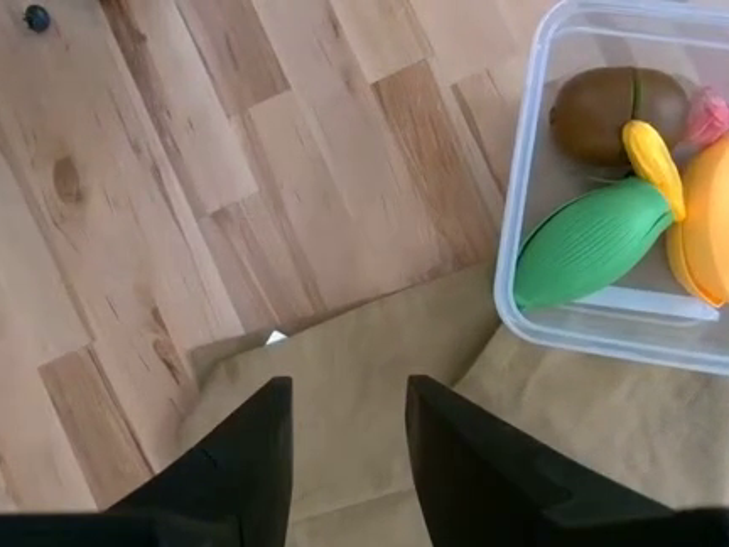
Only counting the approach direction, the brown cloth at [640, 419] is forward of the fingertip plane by 0.19 meters.
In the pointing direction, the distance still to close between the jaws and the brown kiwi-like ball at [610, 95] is 0.20 meters.
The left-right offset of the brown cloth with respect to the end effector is 0.19 meters right.
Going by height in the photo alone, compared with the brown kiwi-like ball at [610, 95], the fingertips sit lower.
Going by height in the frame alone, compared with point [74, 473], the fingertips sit higher.
